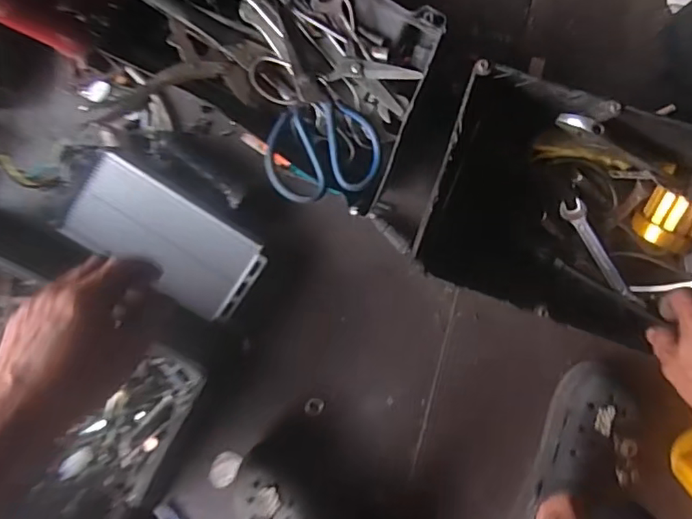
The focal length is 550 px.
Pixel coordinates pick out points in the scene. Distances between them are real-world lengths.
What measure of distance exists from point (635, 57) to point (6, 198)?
799 millimetres

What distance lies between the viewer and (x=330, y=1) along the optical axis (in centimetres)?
60.3

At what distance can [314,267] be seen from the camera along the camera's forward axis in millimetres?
686

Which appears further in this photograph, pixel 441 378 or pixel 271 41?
pixel 441 378

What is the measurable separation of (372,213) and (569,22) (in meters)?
0.335

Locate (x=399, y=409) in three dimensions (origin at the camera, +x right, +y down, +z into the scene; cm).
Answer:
(6.7, 17.9, 67.7)

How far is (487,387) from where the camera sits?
67.0 cm

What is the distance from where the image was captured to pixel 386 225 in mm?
651

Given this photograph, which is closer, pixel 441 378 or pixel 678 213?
pixel 678 213

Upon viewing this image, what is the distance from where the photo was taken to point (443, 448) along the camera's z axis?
0.684m

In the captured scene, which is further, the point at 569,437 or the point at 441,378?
the point at 441,378

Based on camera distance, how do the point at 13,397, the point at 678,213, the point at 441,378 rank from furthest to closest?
the point at 441,378 > the point at 678,213 > the point at 13,397

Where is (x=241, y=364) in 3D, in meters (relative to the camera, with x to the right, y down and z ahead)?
(-0.125, 0.127, 0.701)

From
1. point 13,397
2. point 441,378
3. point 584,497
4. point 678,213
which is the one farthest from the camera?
point 441,378

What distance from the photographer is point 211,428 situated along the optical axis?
71.1cm

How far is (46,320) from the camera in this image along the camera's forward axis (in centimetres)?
33.8

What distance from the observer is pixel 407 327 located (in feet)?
2.195

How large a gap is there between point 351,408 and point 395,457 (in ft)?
0.258

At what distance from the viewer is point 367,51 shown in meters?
0.590

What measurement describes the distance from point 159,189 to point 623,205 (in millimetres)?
521

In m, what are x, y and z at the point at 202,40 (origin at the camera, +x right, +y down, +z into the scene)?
(-0.160, -0.249, 0.615)

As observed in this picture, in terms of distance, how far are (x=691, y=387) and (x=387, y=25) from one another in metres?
0.457

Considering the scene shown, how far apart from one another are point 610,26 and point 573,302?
335mm
